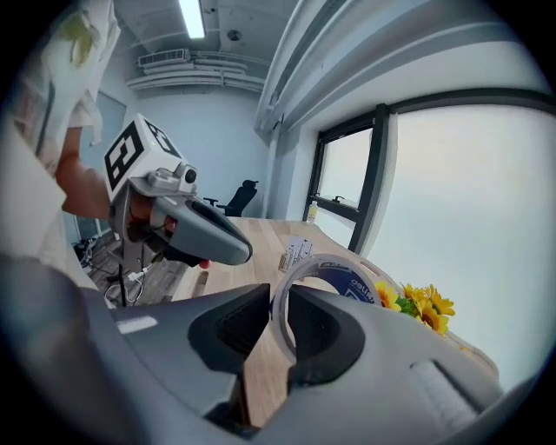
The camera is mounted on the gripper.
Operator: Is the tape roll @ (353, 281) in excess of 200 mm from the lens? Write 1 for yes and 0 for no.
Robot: 0
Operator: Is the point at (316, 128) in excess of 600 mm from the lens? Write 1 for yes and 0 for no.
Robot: 1
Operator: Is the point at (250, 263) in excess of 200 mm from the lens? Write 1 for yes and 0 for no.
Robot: 1
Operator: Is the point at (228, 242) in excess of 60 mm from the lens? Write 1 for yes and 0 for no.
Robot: 1
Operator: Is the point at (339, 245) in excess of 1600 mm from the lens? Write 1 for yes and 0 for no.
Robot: 0
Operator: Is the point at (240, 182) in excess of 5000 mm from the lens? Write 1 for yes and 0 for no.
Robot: 0
